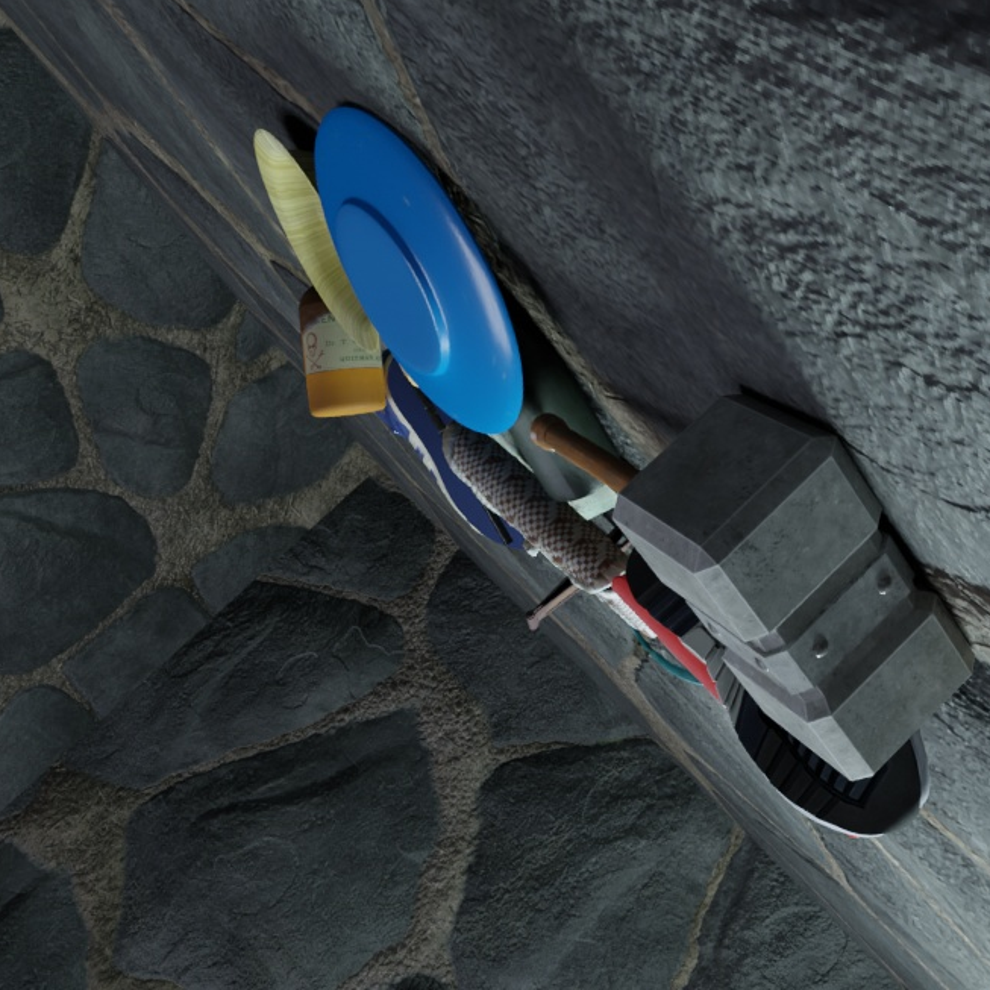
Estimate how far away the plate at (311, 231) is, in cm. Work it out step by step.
Edge pixels: (265, 130), (361, 348)
True span: about 18.0 cm
Span in pixels = sqrt((361 - 265)^2 + (348 - 130)^2) = 238 px
Focal length: about 1390 px
Distance = focal length * true span / span in pixels = 1390 * 18.0 / 238 = 105.1 cm
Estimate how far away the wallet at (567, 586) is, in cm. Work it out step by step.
Edge pixels: (527, 624), (623, 534)
True span: about 11.2 cm
Span in pixels = sqrt((623 - 527)^2 + (624 - 534)^2) = 132 px
Distance = focal length * true span / span in pixels = 1390 * 11.2 / 132 = 117.9 cm
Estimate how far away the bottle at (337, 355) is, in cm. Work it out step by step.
Edge pixels: (311, 289), (327, 418)
True span: about 11.6 cm
Span in pixels = sqrt((327 - 311)^2 + (418 - 289)^2) = 130 px
Distance = focal length * true span / span in pixels = 1390 * 11.6 / 130 = 124.0 cm
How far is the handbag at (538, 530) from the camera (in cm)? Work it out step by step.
Edge pixels: (443, 452), (656, 636)
True span: about 19.9 cm
Span in pixels = sqrt((656 - 443)^2 + (636 - 452)^2) = 281 px
Distance = focal length * true span / span in pixels = 1390 * 19.9 / 281 = 98.4 cm
